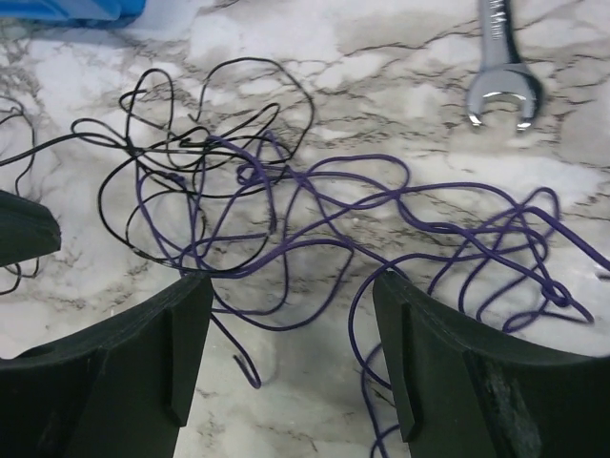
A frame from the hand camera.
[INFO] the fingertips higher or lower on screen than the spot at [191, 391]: Higher.
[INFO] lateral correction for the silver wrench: Right by 3.5 inches.
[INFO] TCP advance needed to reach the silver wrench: 2.6 inches.
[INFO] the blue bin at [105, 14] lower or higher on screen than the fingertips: Higher.
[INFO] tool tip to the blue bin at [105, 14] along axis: 5.6 inches.
